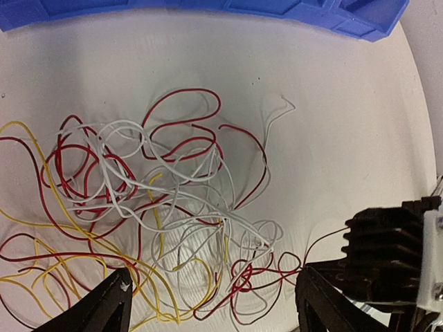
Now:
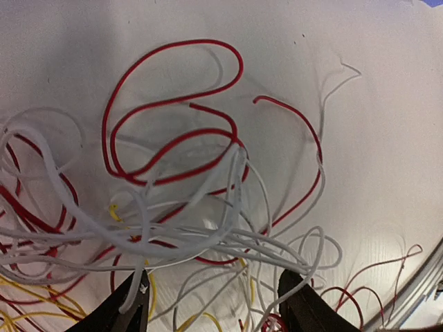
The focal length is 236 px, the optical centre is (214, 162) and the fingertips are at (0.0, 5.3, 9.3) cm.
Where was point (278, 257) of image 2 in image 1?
[240, 220]
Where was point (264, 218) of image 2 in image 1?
[230, 199]
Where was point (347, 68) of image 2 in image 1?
[285, 103]
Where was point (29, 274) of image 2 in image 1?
[86, 218]
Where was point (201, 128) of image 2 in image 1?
[195, 137]
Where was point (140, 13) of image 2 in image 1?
[161, 69]
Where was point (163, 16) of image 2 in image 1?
[174, 72]
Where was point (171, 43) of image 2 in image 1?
[179, 89]
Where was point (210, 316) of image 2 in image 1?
[198, 260]
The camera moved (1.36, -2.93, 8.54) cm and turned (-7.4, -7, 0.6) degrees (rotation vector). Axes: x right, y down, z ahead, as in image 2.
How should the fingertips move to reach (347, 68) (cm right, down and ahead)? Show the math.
Same point in image 1: (285, 103)
Lens distortion: too large to triangulate
Depth by eye ~ 14.0 cm
Right of the camera ~ 9.4 cm
Down from the camera ~ -6.6 cm
Offset = (right, down, depth) - fingertips = (9.4, -6.6, 14.0) - (0.0, 5.3, 9.3) = (9.4, -11.9, 4.7) cm
Would the fingertips close on that exact spot? no
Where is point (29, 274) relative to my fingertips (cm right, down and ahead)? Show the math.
Same point in image 1: (86, 218)
Lens distortion: too large to triangulate
Depth by eye ~ 9.0 cm
Right of the camera ~ -10.0 cm
Down from the camera ~ 6.1 cm
Offset = (right, down, depth) - fingertips = (-10.0, 6.1, 9.0) - (0.0, 5.3, 9.3) = (-10.0, 0.8, -0.3) cm
Would the fingertips close on that exact spot? no
